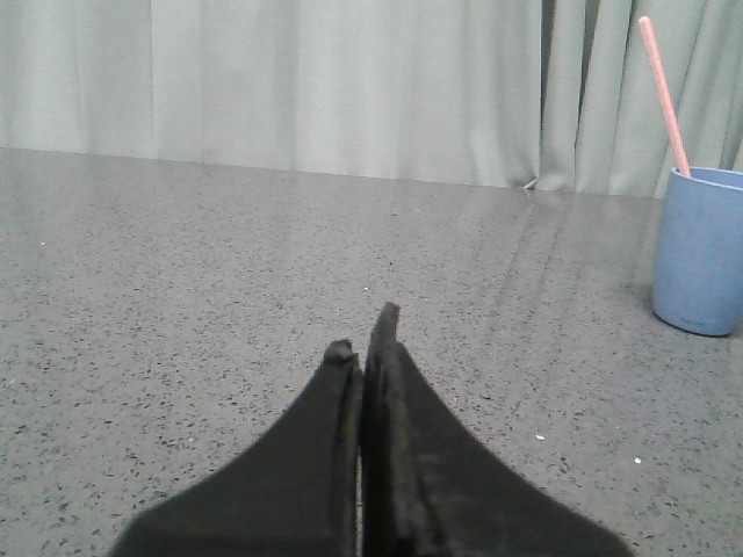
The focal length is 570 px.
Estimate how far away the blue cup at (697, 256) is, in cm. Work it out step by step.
True span ≈ 11.9 cm
Endpoints: (697, 167), (697, 332)
Span in pixels = 332 - 167 = 165 px
Distance from the camera = focal length · true span / span in pixels = 570 · 11.9 / 165 = 41.1 cm
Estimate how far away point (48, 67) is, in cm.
72.1
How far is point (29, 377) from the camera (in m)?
0.28
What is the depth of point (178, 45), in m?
0.71
